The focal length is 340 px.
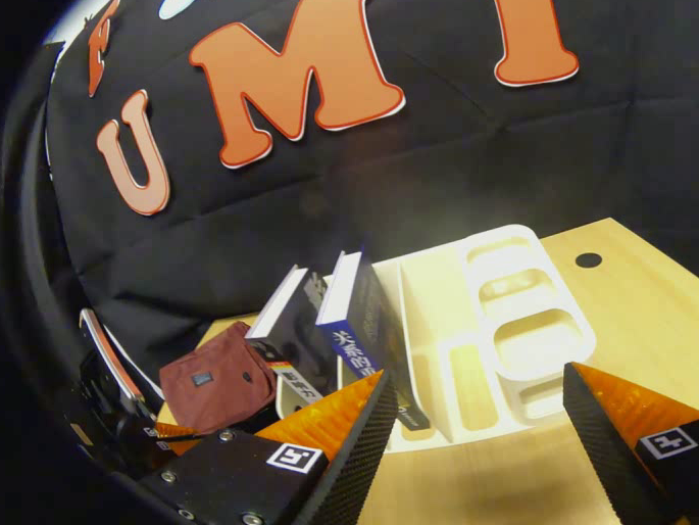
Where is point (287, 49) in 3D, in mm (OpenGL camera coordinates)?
(-139, 379, -440)

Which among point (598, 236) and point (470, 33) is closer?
point (470, 33)

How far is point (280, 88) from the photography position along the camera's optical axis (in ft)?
1.59

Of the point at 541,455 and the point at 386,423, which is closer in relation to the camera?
the point at 386,423

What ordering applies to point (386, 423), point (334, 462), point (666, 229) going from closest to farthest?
point (334, 462) → point (386, 423) → point (666, 229)

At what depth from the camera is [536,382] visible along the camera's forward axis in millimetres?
250

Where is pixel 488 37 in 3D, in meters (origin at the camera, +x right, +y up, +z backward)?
(0.188, 0.413, -0.386)

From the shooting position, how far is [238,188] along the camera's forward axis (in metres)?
0.63

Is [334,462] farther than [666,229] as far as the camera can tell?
No

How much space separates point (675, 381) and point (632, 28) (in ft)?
2.31

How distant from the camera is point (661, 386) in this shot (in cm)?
23.9

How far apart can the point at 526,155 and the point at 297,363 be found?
0.54 meters

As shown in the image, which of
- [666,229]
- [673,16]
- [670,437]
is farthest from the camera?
[666,229]

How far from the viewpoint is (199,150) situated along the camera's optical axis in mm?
580

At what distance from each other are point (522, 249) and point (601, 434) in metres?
0.35

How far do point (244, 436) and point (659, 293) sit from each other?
58.6 cm

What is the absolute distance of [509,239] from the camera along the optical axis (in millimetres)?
399

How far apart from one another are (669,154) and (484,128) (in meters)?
0.45

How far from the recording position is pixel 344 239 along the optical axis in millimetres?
681

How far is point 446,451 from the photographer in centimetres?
33.2

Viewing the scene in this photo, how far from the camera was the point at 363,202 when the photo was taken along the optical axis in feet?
2.03

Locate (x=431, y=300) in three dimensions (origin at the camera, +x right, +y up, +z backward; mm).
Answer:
(119, -66, -484)

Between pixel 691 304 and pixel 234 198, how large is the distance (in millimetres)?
847
